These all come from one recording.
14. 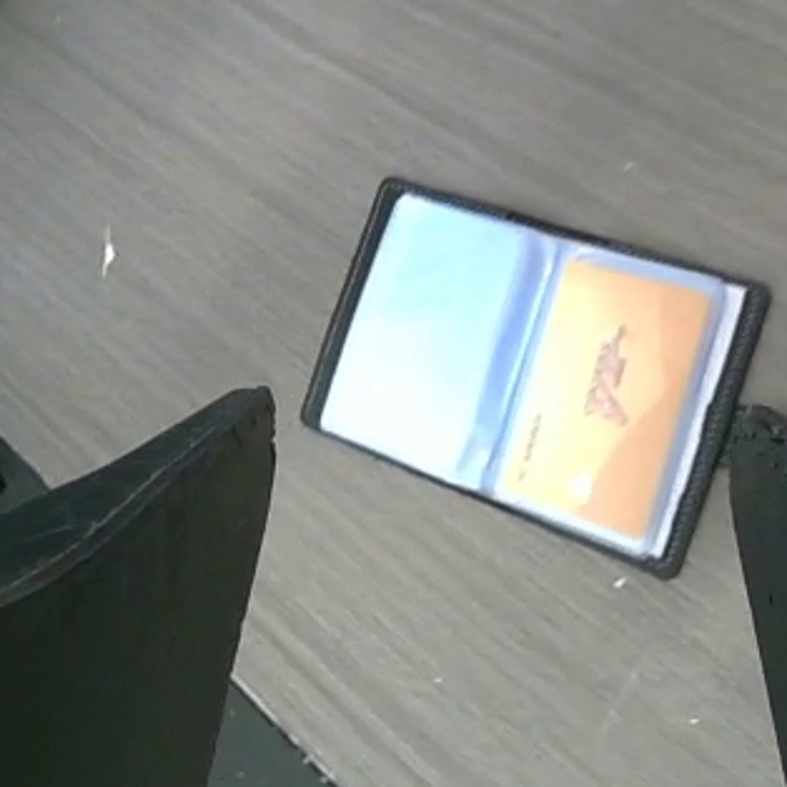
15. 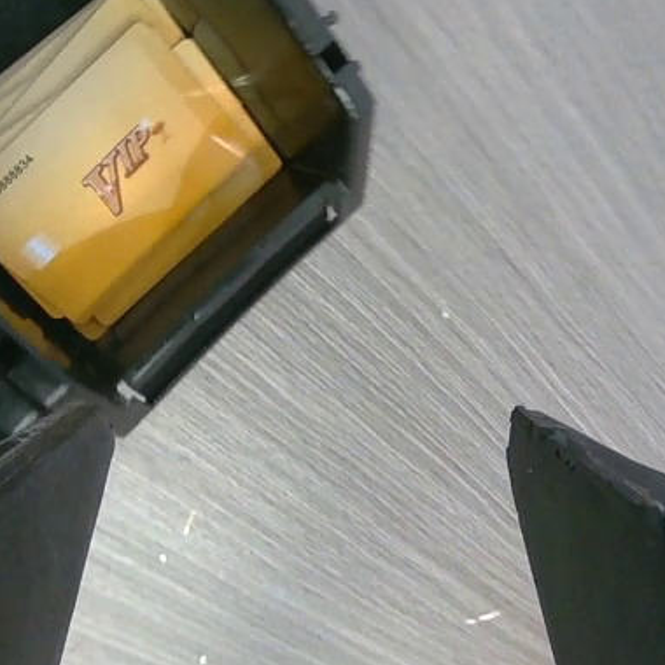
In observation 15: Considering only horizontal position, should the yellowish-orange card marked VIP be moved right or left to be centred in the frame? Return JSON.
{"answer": "right"}

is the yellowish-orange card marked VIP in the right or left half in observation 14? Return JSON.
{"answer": "right"}

